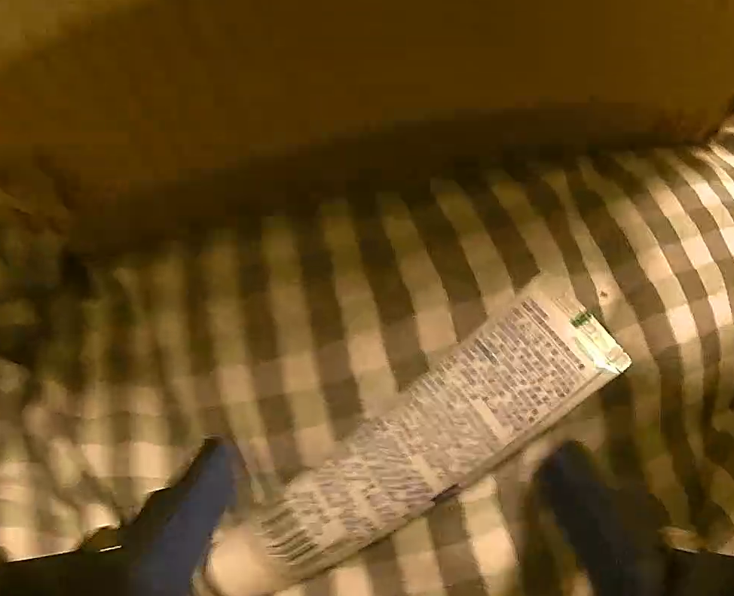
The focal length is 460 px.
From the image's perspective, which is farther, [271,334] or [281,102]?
[271,334]

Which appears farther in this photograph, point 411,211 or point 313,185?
point 411,211

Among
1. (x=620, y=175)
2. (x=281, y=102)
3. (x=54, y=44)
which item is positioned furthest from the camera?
(x=620, y=175)

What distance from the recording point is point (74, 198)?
0.091 metres

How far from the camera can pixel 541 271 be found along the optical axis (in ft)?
0.394

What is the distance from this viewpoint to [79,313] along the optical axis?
0.134 metres

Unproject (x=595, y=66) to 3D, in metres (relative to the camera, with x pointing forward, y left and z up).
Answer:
(0.088, -0.052, 0.054)

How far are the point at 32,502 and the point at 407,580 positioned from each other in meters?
0.109

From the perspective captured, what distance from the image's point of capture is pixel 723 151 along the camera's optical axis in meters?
0.136

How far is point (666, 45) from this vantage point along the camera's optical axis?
0.270 feet

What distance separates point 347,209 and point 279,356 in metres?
0.048

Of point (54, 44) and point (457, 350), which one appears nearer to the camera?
point (54, 44)

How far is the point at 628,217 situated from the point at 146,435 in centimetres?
15.6

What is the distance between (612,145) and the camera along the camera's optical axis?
119 millimetres

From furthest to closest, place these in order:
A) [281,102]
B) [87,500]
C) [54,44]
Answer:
1. [87,500]
2. [281,102]
3. [54,44]

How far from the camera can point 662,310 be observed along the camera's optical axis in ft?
0.370

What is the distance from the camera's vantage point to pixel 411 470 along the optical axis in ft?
0.316

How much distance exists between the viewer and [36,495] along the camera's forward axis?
102mm

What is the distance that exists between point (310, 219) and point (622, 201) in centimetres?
9.7

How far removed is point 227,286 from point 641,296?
0.117 meters

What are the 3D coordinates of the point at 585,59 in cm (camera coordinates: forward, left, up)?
(8.6, -4.8, 5.4)

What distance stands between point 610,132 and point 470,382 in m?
0.081

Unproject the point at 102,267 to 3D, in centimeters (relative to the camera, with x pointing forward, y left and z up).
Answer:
(13.2, 8.5, 1.1)
